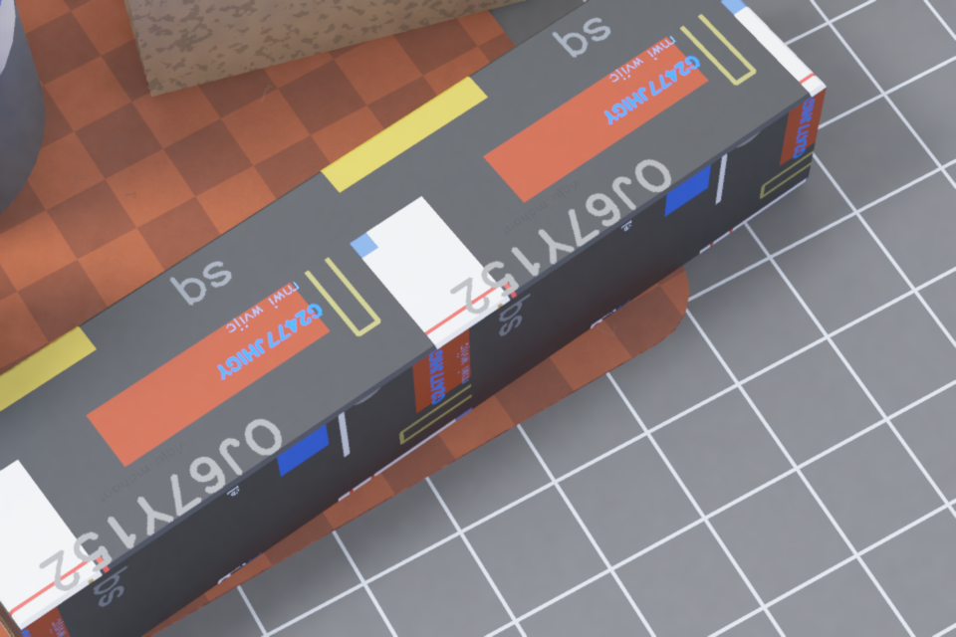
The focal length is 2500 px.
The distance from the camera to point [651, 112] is 53.0 cm.
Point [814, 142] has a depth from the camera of 55.3 cm.
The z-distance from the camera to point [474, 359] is 52.2 cm.
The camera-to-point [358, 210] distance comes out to 52.0 cm.
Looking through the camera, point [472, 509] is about 53.3 cm away.
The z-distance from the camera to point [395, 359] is 50.4 cm.
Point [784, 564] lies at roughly 52.6 cm from the camera.
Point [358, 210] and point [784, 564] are 11.6 cm apart.
